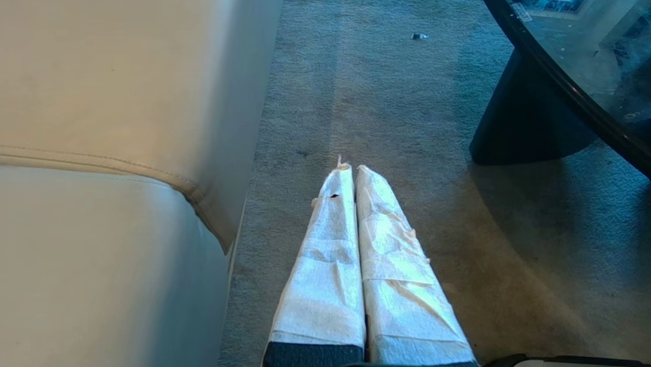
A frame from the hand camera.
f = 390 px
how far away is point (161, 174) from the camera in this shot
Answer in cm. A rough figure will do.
It's about 31 cm away.
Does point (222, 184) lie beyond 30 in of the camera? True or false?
False.
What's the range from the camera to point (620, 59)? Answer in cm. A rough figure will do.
36 cm or so.
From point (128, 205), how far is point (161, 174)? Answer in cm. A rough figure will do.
That's roughly 4 cm.
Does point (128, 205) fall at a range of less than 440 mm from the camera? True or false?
True.
